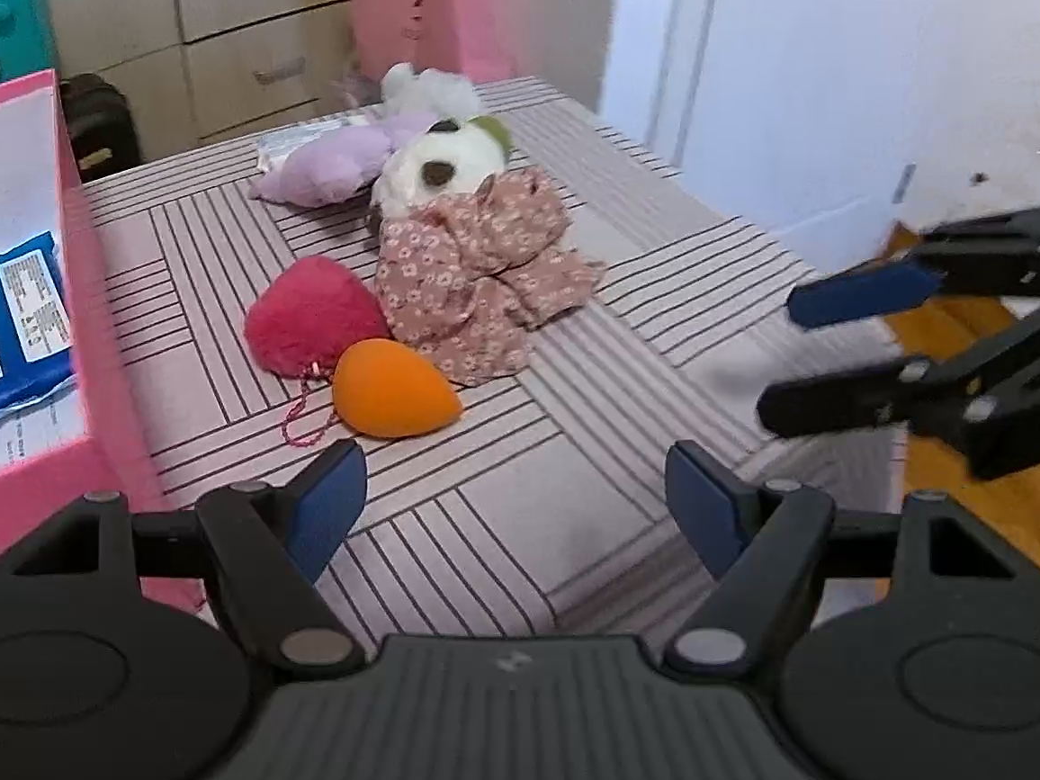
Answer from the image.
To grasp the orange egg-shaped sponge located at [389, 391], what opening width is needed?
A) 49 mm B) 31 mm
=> A) 49 mm
